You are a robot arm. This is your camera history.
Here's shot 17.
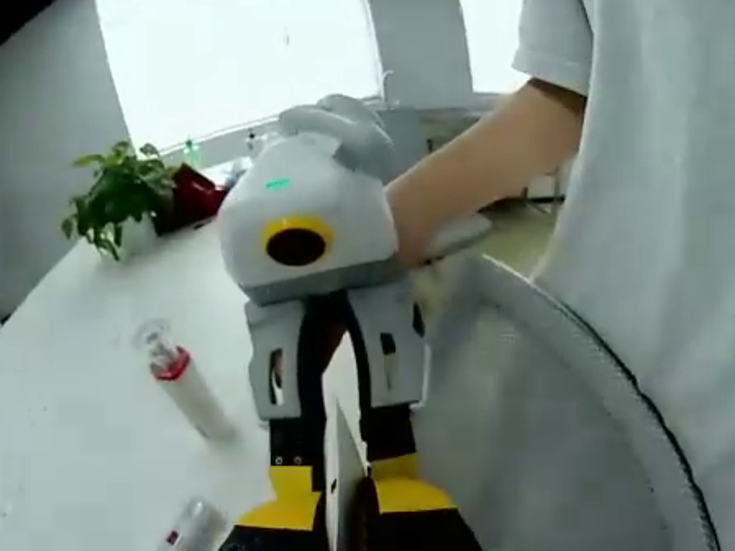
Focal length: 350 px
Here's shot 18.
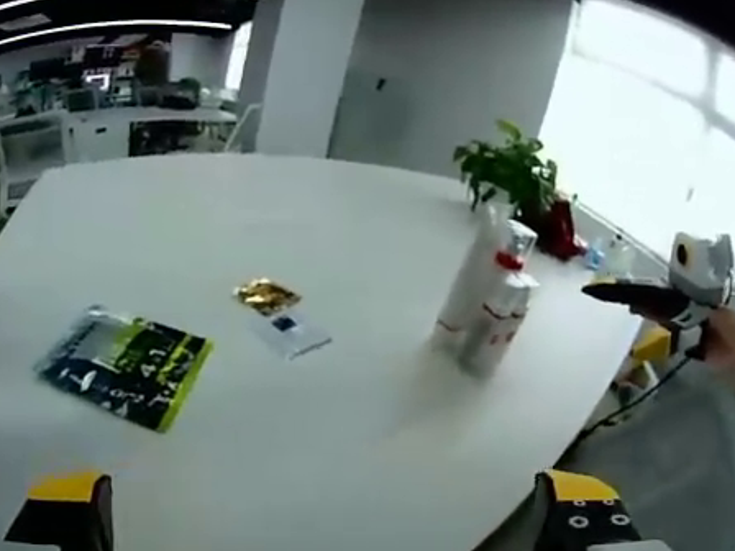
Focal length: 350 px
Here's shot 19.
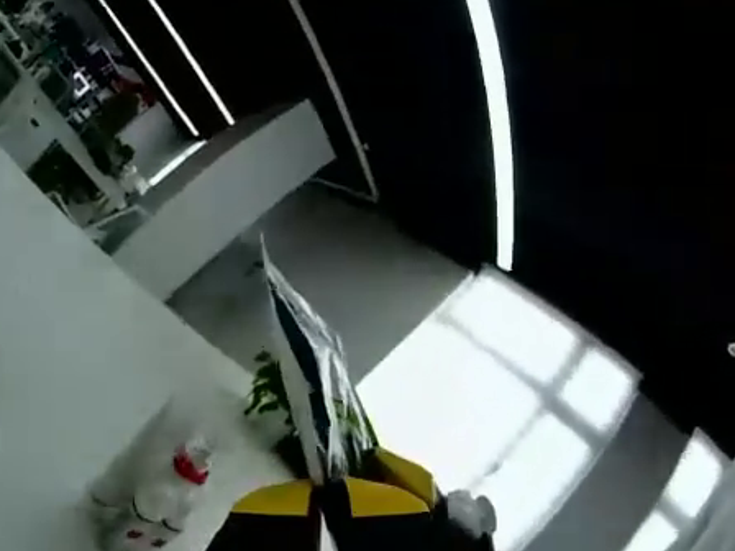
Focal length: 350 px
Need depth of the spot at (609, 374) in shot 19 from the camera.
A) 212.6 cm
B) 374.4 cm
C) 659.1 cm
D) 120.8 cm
A

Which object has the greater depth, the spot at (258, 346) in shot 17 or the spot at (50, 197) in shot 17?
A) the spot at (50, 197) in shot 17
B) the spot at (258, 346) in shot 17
A

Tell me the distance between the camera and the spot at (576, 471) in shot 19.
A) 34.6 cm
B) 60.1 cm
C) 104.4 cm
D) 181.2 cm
D

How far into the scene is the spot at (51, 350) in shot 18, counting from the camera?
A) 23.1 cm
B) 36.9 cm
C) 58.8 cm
A

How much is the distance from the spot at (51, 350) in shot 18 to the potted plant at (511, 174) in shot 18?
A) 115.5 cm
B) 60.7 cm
A

